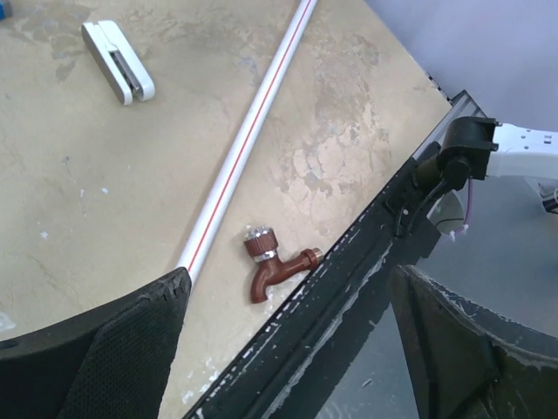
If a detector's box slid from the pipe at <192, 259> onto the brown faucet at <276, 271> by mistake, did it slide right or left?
right
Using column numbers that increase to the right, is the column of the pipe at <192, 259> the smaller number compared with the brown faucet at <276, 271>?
yes
